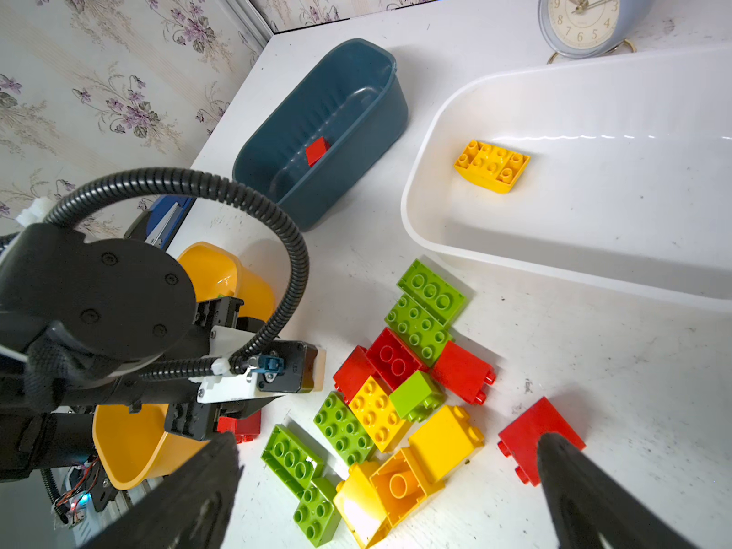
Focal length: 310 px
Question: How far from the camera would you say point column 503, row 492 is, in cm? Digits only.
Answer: 20.8

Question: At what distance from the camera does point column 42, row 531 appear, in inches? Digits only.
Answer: 18.4

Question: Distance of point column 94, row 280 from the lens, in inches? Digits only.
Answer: 5.7

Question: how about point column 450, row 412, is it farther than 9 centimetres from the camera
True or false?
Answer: True.

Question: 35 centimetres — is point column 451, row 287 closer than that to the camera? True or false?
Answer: True.

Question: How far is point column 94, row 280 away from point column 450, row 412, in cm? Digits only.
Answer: 21.2

